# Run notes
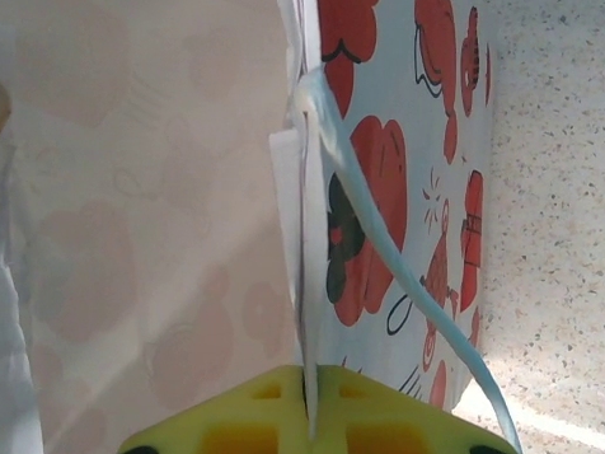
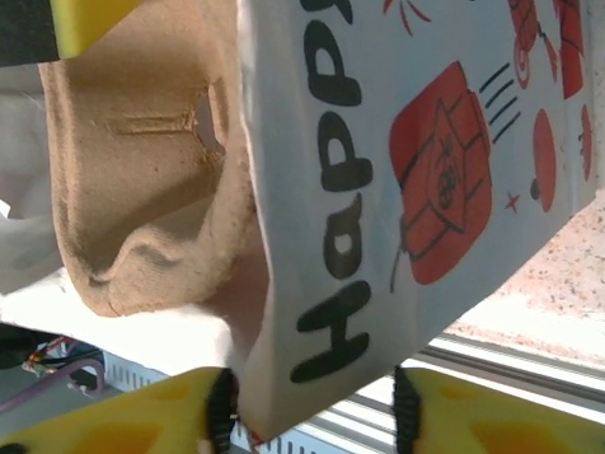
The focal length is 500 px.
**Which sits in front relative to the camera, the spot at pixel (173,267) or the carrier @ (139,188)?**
spot at pixel (173,267)

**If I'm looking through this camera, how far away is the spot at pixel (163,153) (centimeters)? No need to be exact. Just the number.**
14

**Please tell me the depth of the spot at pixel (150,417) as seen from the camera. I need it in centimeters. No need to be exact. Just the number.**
7

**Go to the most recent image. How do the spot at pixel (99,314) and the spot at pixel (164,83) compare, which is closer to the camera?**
spot at pixel (99,314)

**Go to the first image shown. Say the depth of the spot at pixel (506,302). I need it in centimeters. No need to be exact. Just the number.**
31

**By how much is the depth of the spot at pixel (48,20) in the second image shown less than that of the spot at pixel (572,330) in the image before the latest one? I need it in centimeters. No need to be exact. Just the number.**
19

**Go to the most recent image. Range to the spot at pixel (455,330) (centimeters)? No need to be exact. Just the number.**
33

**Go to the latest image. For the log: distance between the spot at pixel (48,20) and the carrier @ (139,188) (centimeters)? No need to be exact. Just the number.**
5

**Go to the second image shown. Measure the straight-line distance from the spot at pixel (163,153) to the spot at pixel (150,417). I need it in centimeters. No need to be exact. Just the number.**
9

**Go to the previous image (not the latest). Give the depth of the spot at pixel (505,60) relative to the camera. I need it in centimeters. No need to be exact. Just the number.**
30

